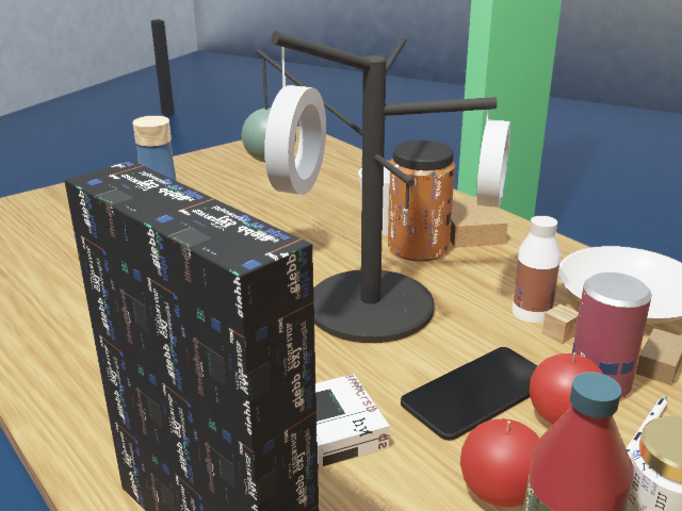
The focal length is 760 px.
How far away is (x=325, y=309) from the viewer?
92.3 cm

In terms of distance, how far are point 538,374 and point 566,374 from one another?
0.03 metres

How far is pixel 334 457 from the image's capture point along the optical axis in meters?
0.70

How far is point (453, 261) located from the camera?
3.474 feet

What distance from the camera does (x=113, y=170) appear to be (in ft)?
1.83

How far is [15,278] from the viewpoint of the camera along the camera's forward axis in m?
1.02

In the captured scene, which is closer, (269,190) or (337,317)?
(337,317)

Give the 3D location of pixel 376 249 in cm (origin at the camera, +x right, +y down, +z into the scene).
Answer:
(4.2, -0.7, 89.9)

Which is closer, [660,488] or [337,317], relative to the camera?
[660,488]

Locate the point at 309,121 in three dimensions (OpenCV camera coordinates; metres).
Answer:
(-0.033, -0.141, 0.799)

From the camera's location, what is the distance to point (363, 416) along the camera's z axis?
2.377ft

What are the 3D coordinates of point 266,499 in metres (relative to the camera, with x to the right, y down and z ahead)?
(-0.049, 0.163, 0.508)

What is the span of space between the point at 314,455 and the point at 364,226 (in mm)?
399

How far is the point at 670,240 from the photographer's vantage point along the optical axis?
2.66m

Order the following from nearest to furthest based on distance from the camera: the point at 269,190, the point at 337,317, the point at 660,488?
the point at 660,488, the point at 337,317, the point at 269,190

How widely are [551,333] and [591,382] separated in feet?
1.36

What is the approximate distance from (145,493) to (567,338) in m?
0.50

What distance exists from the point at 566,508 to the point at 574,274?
546 millimetres

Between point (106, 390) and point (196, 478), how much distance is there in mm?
124

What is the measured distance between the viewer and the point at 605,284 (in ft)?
2.49

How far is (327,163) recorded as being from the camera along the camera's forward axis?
1395 mm

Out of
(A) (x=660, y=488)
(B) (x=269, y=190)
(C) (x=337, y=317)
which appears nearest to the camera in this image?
(A) (x=660, y=488)
